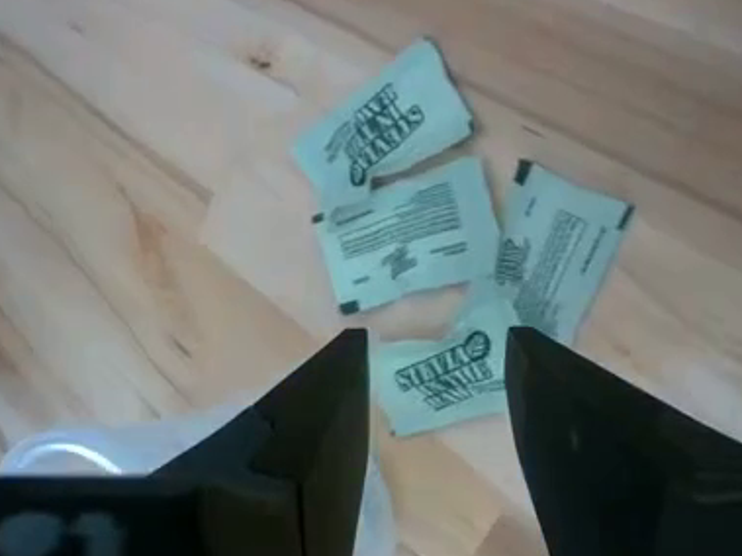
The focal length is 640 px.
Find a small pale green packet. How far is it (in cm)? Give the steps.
Pixel: (564, 224)
Edge pixels: (504, 234), (603, 276)
Size in the image = √((603 - 504)² + (276 - 234)²) = 108 px
Real size ≈ 2.9 cm
Distance from the camera = focal length · real size / size in the image = 640 · 2.9 / 108 = 17.2 cm
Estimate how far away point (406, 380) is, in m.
0.20
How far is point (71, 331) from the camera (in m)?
0.30
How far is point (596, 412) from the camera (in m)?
0.07
